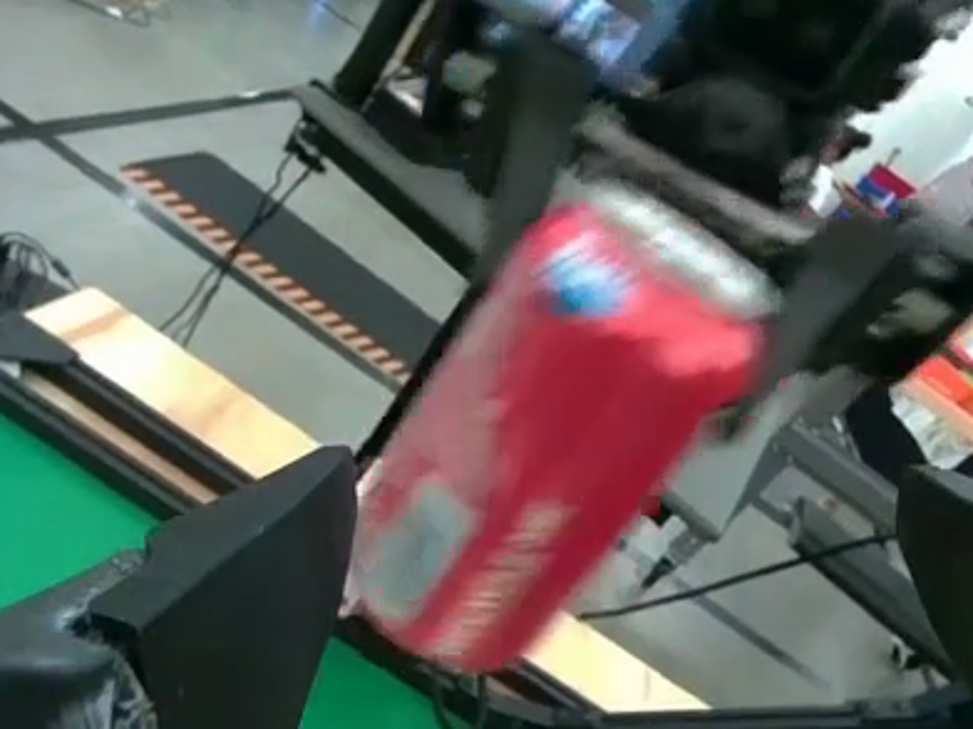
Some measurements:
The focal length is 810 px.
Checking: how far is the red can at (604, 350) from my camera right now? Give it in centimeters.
16.1

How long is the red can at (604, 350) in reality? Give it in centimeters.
12.3

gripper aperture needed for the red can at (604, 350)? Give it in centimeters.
5.6

